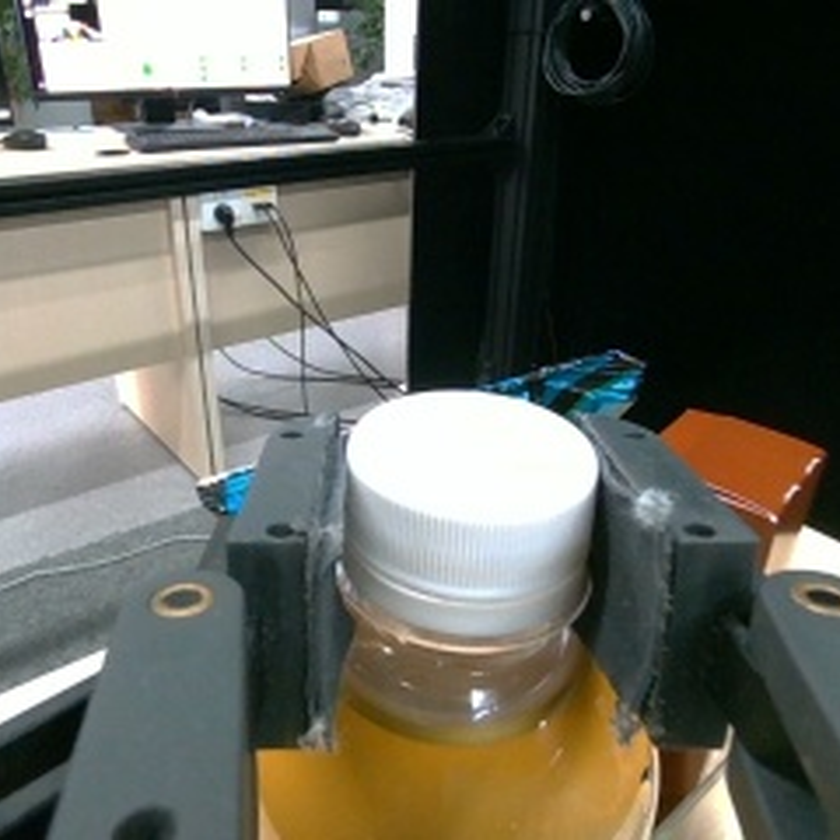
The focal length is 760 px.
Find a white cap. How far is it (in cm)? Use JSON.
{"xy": [470, 498], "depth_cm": 7.6}
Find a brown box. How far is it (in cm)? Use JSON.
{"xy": [320, 61], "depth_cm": 190.6}
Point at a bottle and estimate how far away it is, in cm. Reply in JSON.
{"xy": [481, 750], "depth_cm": 8.3}
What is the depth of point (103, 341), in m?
1.527
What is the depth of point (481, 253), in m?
1.453
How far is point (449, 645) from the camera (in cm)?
8.0
